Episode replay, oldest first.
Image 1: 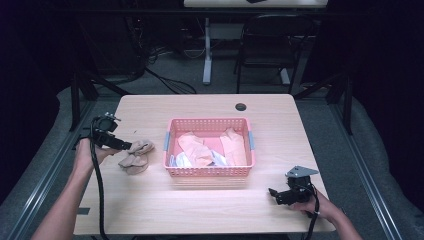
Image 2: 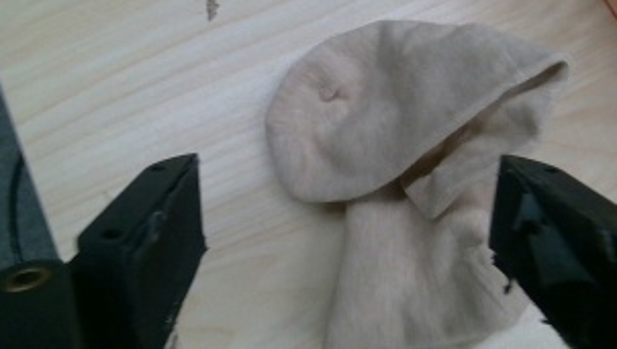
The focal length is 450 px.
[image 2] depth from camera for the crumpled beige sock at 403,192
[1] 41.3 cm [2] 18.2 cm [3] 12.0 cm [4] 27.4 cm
2
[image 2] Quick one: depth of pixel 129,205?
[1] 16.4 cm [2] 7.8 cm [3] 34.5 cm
2
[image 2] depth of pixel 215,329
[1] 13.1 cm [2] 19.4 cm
2
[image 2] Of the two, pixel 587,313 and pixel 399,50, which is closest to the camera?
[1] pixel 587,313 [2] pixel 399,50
1
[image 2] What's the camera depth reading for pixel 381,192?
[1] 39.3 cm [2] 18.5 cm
2
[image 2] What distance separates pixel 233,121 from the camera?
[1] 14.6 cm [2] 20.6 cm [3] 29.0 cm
2
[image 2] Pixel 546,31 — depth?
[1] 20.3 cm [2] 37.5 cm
1
